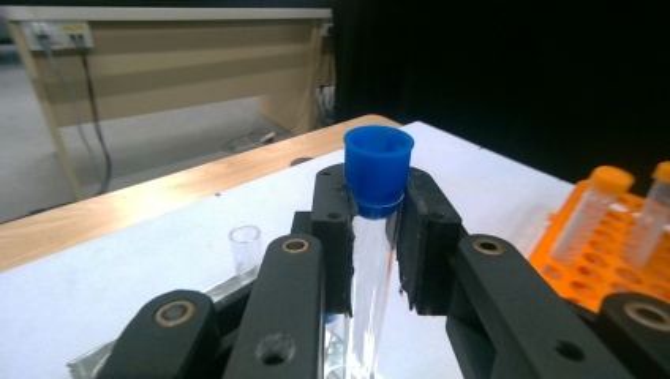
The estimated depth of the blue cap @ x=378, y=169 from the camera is 9 centimetres.
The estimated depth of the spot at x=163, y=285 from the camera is 28 centimetres.
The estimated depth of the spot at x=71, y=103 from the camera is 120 centimetres.
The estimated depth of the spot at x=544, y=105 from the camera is 100 centimetres.
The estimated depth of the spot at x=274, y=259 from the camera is 7 centimetres.
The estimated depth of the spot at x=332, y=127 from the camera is 62 centimetres.
